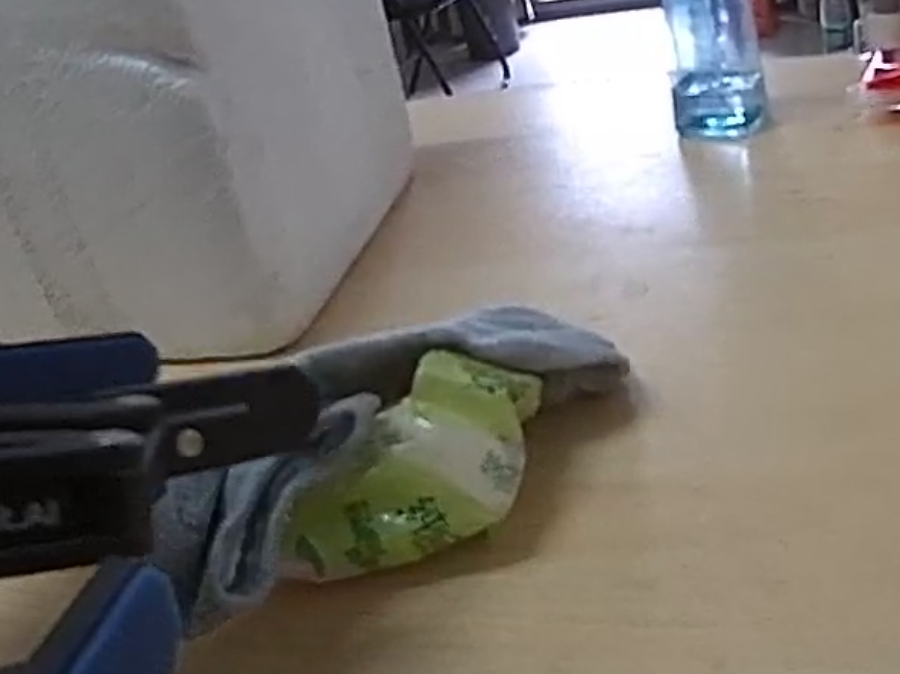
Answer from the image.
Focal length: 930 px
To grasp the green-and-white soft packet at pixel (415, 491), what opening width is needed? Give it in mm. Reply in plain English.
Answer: The green-and-white soft packet at pixel (415, 491) is approximately 36 millimetres in width.
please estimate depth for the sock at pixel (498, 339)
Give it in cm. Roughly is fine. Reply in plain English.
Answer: In this image, the depth of the sock at pixel (498, 339) is roughly 24 centimetres.
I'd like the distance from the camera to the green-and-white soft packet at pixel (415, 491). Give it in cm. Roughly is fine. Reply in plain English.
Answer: Seen from the camera, the green-and-white soft packet at pixel (415, 491) lies at a depth of 21 centimetres.
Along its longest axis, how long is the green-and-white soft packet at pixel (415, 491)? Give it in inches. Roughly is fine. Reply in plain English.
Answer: The span of the green-and-white soft packet at pixel (415, 491) along its longest direction is 3 inches.
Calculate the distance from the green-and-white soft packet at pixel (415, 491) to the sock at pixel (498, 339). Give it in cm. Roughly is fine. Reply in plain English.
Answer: Measured point to point, the green-and-white soft packet at pixel (415, 491) and the sock at pixel (498, 339) are 5 centimetres apart.
